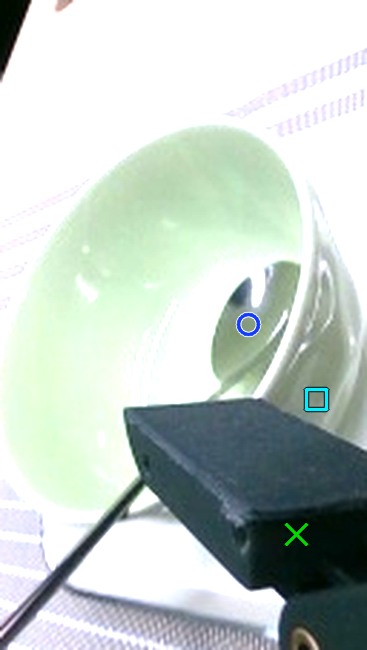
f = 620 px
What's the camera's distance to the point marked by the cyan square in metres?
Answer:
0.153 metres
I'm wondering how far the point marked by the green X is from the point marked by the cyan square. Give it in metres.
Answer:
0.088 metres
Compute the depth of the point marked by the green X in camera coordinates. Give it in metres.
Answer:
0.068 metres
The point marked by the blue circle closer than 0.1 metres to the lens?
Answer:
no
